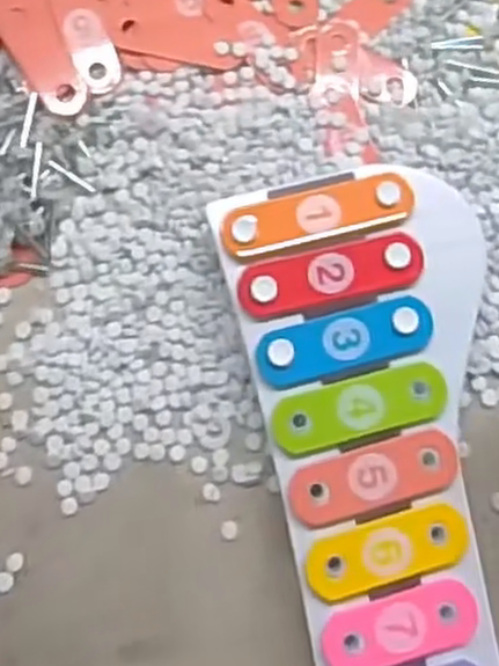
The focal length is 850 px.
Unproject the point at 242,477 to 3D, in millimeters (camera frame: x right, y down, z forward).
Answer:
(-2, 60, 391)

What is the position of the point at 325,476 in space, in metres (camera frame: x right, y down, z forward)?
(0.032, 0.055, 0.357)

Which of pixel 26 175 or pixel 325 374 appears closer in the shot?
pixel 325 374

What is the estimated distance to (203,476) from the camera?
392mm

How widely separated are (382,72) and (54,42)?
6.43 inches

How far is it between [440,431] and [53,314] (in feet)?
0.60

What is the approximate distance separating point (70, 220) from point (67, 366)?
0.07m

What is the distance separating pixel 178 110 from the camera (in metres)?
0.40

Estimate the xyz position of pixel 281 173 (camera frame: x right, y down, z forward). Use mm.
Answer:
(16, -77, 401)

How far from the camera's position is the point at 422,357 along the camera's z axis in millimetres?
359

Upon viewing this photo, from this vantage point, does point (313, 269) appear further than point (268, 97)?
No

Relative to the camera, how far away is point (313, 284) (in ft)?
1.19

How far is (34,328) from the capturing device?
0.40 metres

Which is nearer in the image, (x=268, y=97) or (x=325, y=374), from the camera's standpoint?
(x=325, y=374)

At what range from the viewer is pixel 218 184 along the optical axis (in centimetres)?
40.0

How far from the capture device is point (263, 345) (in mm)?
359

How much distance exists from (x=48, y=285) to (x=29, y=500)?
0.306ft

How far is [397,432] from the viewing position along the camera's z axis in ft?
1.18

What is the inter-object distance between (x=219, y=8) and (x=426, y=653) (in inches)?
11.85

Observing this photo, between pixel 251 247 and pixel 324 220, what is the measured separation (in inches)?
1.34

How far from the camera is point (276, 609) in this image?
38.5cm
